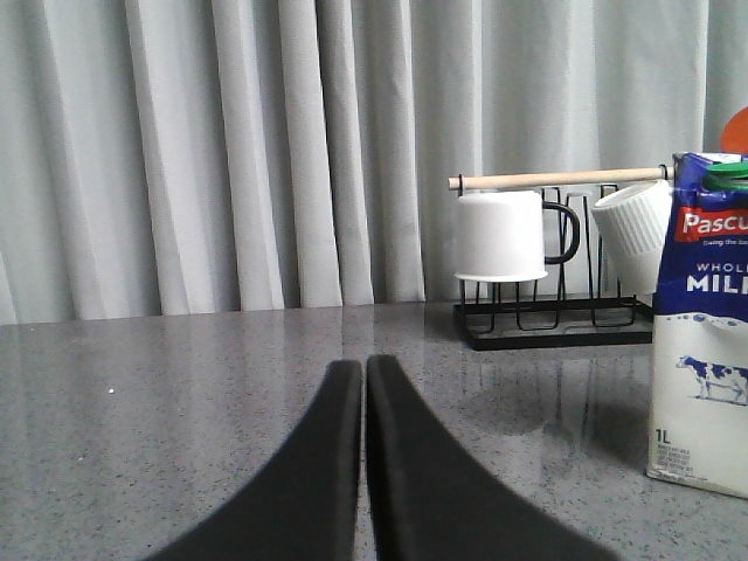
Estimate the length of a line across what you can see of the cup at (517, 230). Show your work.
Actual size ≈ 8.8 cm
Edge pixels: (517, 192), (517, 281)
Size in the image = 281 − 192 = 89 px
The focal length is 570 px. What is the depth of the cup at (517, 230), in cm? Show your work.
Depth = focal length × actual size ÷ size in the image = 570 × 8.8 ÷ 89 = 56.4 cm
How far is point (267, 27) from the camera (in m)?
0.750
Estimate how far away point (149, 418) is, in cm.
47.8
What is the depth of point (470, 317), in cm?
69.7
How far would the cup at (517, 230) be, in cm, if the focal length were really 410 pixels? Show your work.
Depth = focal length × actual size ÷ size in the image = 410 × 8.8 ÷ 89 = 40.5 cm
